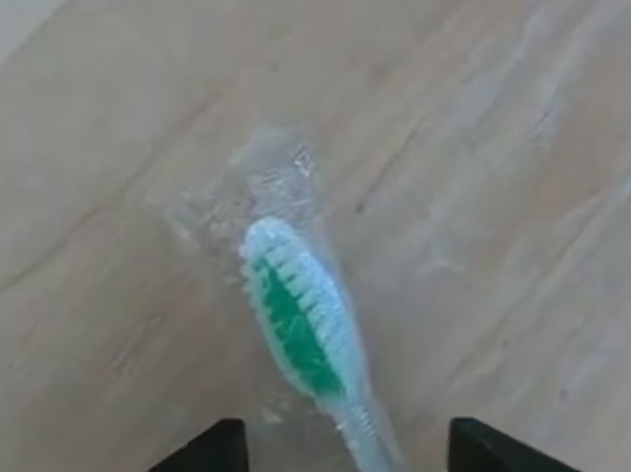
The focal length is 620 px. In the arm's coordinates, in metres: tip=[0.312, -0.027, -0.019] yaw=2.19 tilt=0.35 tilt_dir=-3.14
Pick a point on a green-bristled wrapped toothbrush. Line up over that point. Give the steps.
Green-bristled wrapped toothbrush: pixel (308, 335)
Where the gripper would land: (341, 438)
Gap right in the picture ≈ -0.010 m
Gap up in the picture ≈ 0.020 m
Picture right, in the arm's axes = (cos(yaw), sin(yaw)) = (cos(2.19), sin(2.19)) = (-0.580, 0.814)
Picture up, in the arm's axes = (-sin(yaw), cos(yaw)) = (-0.814, -0.580)
Move = gap right * picture right + gap up * picture up = -0.010 * (-0.580, 0.814) + 0.020 * (-0.814, -0.580) = (-0.010, -0.020) m
Target = tip + move = (0.312, -0.027) + (-0.010, -0.020) = (0.302, -0.047) m
Length of the move = sqrt((-0.010)^2 + (-0.020)^2) = 0.022 m
Lined up already (within 0.02 m)? 0.022 >= 0.02, so no
